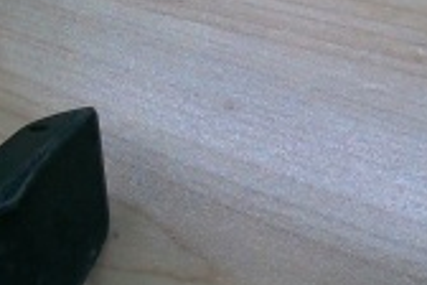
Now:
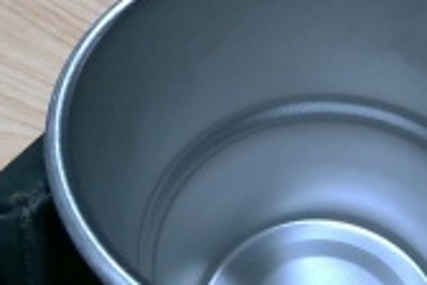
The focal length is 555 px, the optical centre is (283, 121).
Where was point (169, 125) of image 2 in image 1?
out of view
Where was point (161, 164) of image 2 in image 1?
out of view
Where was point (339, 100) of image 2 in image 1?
out of view
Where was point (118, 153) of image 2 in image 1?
out of view
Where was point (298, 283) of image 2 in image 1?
out of view
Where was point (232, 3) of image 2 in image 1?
out of view
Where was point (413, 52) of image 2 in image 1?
out of view
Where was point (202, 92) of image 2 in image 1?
out of view
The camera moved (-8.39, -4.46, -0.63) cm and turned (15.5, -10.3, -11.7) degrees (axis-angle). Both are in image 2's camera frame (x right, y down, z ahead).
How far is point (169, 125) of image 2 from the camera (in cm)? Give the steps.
In image 1: out of view, so can't triangulate
Estimated depth: about 9.2 cm
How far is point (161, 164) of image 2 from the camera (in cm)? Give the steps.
In image 1: out of view, so can't triangulate
Estimated depth: about 9.3 cm
